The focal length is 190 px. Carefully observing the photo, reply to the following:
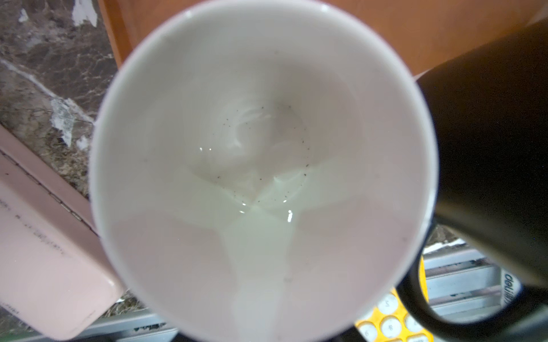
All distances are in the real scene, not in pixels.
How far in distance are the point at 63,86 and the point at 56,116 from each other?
1.9cm

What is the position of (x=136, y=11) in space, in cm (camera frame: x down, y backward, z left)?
(-8.7, -11.2, 7.6)

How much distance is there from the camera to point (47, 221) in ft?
0.36

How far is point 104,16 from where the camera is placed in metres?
0.10

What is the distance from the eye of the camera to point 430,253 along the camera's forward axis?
16.0 cm

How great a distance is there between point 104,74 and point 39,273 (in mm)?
120

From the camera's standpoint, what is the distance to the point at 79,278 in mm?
117

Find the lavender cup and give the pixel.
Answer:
[261, 177]

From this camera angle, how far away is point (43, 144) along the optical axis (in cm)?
12.9

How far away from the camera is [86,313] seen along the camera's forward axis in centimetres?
12.3

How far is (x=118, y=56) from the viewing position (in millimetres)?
106

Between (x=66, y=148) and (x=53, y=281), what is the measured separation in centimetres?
7.8

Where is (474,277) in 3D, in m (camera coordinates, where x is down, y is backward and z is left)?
(0.086, -0.165, -0.180)

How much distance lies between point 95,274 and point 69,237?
26mm

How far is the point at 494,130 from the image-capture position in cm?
5.5

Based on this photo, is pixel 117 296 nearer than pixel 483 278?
Yes

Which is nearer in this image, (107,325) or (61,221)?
(61,221)

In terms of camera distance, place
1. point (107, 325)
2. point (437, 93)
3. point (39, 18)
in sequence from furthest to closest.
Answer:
point (107, 325) > point (39, 18) > point (437, 93)
